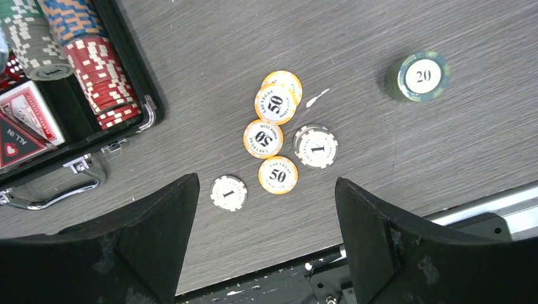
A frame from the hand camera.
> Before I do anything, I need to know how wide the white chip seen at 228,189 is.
Width-wise, the white chip seen at 228,189 comes in at 3.8 centimetres.
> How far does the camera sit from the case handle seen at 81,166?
Along the camera's viewing axis, the case handle seen at 81,166 is 27.0 centimetres out.
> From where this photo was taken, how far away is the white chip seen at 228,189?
In camera coordinates, the white chip seen at 228,189 has a depth of 28.7 centimetres.
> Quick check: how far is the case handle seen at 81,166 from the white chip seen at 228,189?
The vector from the case handle seen at 81,166 to the white chip seen at 228,189 has a length of 14.7 centimetres.
